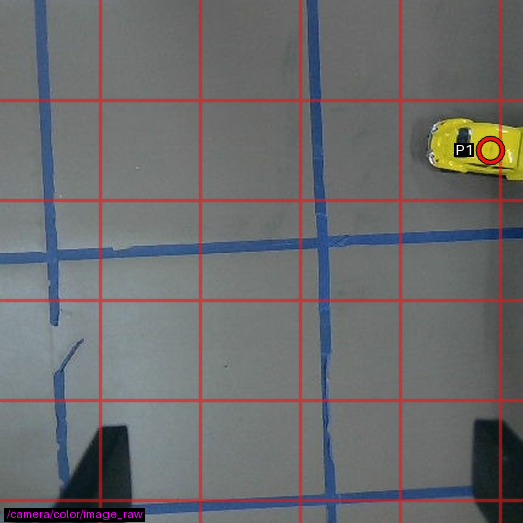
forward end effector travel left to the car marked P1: 33.1cm.
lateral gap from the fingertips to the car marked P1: 18.6cm right.
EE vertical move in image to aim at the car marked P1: Up.
